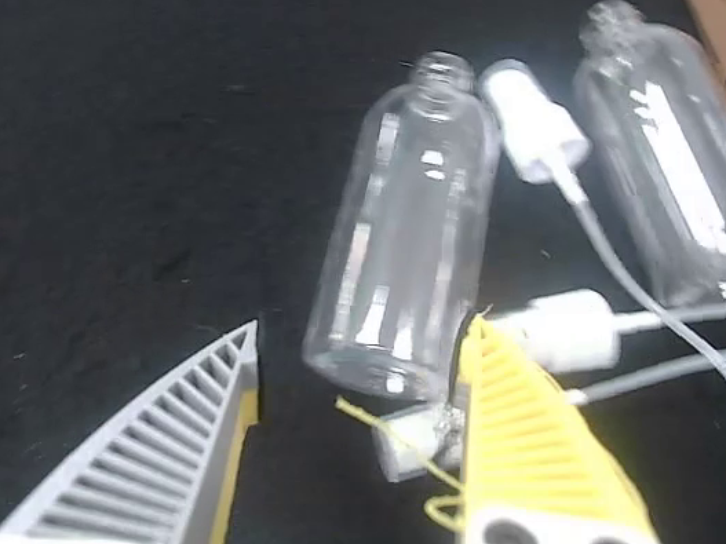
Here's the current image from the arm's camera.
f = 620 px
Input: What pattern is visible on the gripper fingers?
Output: Parallel ribs or slats
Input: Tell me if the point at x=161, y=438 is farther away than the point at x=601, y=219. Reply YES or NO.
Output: NO
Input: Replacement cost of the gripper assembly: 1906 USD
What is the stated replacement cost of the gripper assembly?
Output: The stated replacement cost of the gripper assembly is 1906 USD.
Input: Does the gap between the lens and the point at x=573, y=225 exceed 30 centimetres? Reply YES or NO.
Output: NO
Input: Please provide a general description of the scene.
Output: Two clear bottles lie on a dark surface among several white spray or pump tops, some with long thin tubes attached. Two gripper fingers, one grey and one yellow, reach in from the bottom of the view. A piece of yellow string or thread is visible near the yellow finger.
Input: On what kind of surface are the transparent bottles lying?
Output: The transparent bottles are lying on a dark, nearly black surface.
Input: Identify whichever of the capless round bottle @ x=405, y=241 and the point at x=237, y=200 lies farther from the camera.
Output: the point at x=237, y=200
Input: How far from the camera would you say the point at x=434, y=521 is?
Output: 18.0 centimetres
